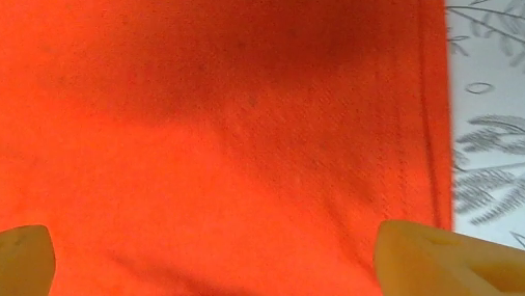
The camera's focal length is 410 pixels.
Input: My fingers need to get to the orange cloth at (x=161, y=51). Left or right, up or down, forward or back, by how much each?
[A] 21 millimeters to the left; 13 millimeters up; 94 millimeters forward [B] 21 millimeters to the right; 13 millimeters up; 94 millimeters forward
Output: A
